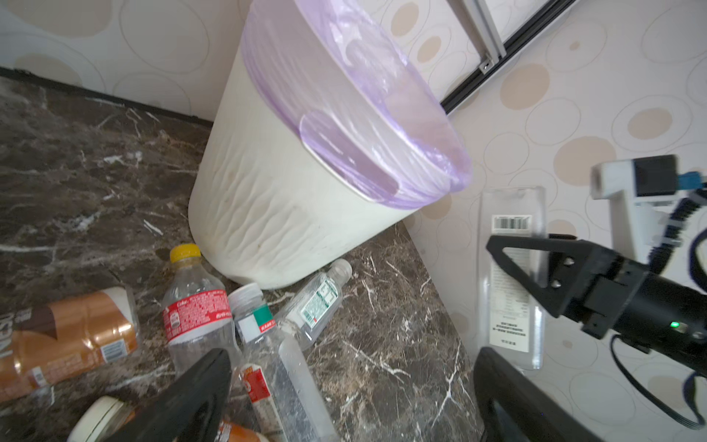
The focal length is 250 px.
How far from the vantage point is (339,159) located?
0.184 metres

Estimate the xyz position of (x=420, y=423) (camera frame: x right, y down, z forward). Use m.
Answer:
(0.126, 0.340, 0.445)

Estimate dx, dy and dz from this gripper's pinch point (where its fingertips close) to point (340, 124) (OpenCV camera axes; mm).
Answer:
(-6, -111, 71)

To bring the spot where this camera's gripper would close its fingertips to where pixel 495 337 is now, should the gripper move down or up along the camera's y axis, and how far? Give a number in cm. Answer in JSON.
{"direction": "down", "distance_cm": 6.1}

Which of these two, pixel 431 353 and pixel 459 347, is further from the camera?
pixel 459 347

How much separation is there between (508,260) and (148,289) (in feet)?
1.271

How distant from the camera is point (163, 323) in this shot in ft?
0.898

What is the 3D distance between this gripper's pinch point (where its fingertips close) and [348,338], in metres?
0.363

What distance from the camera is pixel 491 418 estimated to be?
8.3cm

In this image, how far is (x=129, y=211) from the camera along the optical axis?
0.992ft

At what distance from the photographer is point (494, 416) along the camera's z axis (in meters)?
0.082

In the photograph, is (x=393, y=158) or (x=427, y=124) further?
(x=427, y=124)

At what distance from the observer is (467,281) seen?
734 millimetres

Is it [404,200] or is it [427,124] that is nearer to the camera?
[404,200]

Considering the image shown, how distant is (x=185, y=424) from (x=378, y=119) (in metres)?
0.158

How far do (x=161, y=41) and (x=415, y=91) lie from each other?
0.371 m

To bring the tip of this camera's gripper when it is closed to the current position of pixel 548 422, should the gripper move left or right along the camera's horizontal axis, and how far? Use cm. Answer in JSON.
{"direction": "right", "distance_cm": 5.0}

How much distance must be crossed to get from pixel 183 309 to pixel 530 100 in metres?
0.816

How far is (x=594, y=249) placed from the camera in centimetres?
19.9

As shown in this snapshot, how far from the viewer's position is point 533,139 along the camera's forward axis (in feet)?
2.046

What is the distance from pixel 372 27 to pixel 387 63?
0.150ft

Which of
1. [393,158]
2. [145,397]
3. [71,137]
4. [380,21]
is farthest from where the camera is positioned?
[380,21]

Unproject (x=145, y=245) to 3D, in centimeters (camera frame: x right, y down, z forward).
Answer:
(-24.7, 2.7, 29.8)

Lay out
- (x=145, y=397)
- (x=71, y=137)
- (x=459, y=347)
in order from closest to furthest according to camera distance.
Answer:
(x=145, y=397) → (x=71, y=137) → (x=459, y=347)

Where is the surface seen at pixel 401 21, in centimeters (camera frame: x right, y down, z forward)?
(9.8, -36.0, 47.7)

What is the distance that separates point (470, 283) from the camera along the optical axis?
73.0 centimetres

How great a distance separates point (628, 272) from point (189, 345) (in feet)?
1.254
